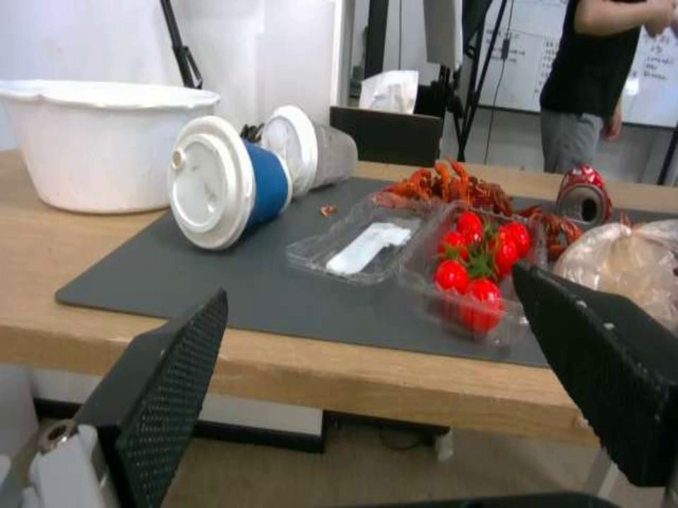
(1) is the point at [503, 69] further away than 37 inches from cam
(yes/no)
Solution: Yes.
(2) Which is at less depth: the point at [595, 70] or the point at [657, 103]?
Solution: The point at [595, 70].
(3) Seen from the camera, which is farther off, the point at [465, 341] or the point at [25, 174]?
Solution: The point at [25, 174].
